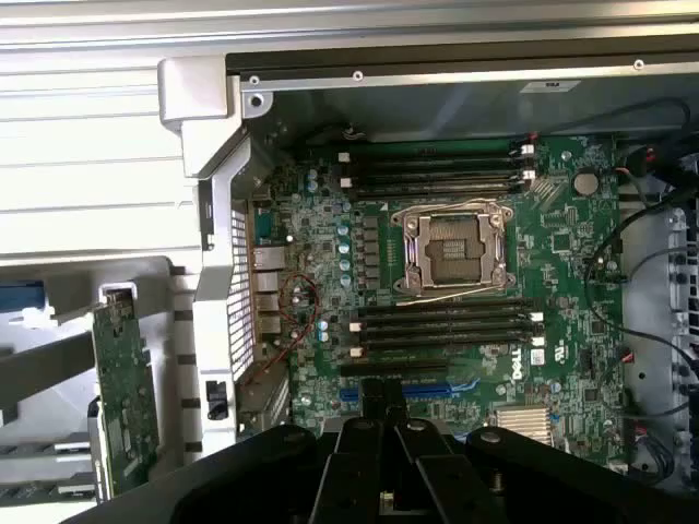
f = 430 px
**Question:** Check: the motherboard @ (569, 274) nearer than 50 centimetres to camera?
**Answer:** Yes.

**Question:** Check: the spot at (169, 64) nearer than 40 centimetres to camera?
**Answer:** Yes.

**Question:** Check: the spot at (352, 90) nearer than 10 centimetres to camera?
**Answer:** No.

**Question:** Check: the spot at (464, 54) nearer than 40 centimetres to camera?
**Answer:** Yes.

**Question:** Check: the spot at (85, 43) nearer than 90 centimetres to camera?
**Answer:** Yes.

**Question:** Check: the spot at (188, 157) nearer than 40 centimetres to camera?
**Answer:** Yes.

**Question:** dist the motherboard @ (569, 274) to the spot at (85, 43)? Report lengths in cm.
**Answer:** 46.1 centimetres.

